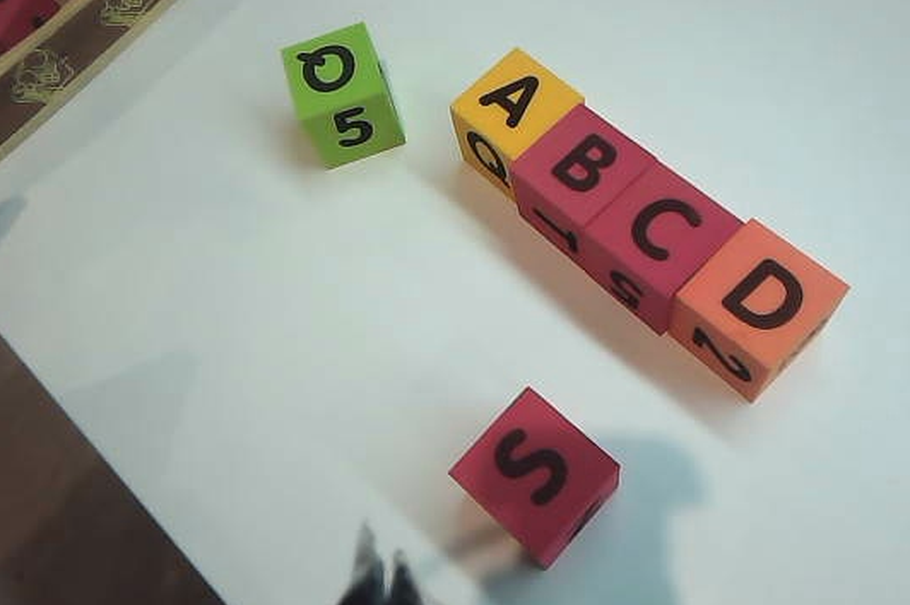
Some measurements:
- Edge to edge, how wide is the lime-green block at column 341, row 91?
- Maybe 51mm.
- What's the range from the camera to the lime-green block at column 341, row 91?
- That's 417mm.
